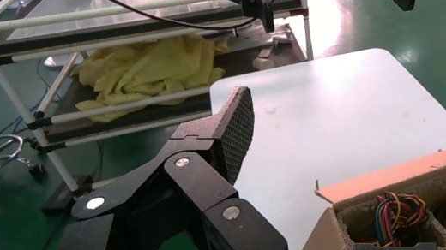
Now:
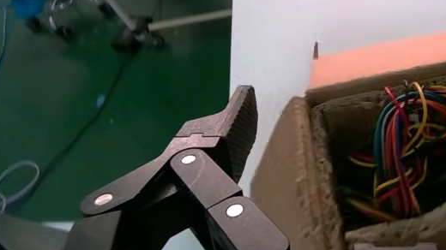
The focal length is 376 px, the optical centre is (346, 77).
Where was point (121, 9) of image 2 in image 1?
[65, 170]
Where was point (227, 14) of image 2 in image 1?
hidden
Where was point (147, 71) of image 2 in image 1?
hidden
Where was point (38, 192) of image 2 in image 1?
out of view
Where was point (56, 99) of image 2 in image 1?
out of view
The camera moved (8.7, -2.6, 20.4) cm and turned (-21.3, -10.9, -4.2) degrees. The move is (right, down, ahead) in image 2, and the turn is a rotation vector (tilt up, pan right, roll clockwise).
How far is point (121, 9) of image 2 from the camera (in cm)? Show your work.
Same point in image 1: (65, 170)
Lens distortion: small
Without the rotation = (65, 170) rotated by (21.3, 10.9, 4.2) degrees = (166, 10)
Parallax in x = 166 − 121 = 45 px
Pixels from centre = 166 − 346 = -180 px
Depth = (focal length × move right − pixels from centre × move ahead) ÷ parallax = (376 × 8.7 − (-180) × 20.4) ÷ 45 = (3271.2 − (-3672)) ÷ 45 = 6943.2 ÷ 45 = 154.3 cm
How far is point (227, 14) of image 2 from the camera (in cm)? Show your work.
Same point in image 1: hidden, so can't triangulate
Depth ≈ 168.7 cm
